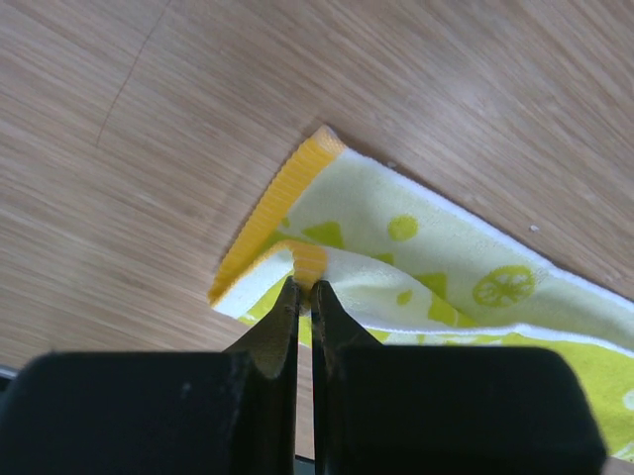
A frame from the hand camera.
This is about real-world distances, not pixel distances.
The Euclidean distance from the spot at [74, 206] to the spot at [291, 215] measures 4.3 in.
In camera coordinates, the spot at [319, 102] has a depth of 6.1 in.
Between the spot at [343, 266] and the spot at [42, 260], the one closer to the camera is the spot at [343, 266].
